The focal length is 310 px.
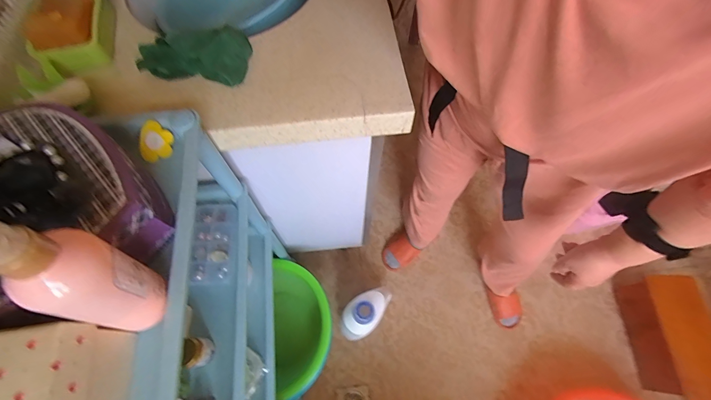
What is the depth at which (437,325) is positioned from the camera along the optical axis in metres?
1.068

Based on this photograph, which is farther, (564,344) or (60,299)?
(564,344)

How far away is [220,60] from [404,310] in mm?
938

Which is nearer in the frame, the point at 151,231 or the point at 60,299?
the point at 60,299

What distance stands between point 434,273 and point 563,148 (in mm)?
862

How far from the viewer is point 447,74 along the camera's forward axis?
382 mm

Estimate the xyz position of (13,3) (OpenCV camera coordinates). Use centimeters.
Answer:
(-48.8, -28.0, 44.9)

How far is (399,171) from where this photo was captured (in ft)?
4.118

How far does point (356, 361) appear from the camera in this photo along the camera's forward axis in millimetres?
1025

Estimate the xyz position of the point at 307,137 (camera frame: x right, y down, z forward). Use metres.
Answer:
(-0.069, -0.089, 0.450)

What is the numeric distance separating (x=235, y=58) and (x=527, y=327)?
1166 mm

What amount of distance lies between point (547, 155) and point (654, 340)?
37.92 inches

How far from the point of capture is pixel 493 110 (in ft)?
1.159

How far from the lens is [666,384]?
2.930ft

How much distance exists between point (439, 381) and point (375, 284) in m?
0.361

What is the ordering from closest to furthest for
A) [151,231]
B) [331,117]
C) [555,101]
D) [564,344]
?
[555,101] < [151,231] < [331,117] < [564,344]

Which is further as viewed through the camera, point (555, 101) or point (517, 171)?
point (517, 171)

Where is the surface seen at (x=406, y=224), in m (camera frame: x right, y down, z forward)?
(0.189, 0.089, 1.162)

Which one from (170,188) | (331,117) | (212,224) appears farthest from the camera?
(212,224)

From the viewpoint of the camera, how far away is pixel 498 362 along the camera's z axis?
102.4 cm

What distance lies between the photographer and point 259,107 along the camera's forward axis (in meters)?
0.436

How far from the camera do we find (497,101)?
335 mm

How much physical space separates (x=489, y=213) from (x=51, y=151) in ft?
4.078
